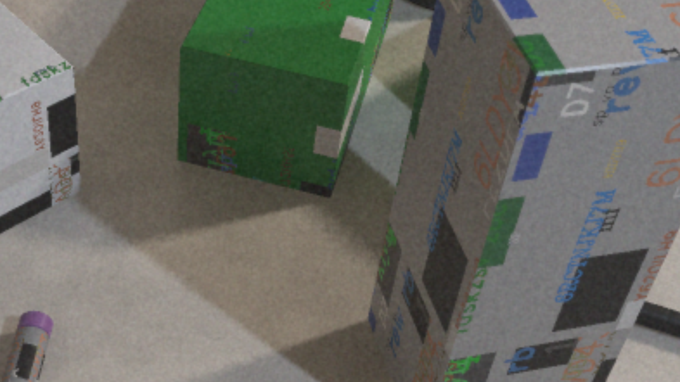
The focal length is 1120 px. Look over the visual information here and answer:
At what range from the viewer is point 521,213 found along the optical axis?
0.35 metres

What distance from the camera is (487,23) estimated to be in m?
0.33

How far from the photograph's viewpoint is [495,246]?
0.36m

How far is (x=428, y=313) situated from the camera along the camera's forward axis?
413 millimetres

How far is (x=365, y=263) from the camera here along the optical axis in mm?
509

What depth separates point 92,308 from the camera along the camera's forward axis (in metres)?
0.47

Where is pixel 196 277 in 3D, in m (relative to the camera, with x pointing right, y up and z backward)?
(-0.063, -0.038, -0.491)

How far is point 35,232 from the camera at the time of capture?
49.8 centimetres

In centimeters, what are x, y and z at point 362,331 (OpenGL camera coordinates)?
(0.9, -5.9, -48.2)

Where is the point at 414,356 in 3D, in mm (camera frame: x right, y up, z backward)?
(28, -63, -434)

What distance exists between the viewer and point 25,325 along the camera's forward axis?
447 mm

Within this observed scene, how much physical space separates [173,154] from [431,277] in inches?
7.28

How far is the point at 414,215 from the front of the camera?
413 mm
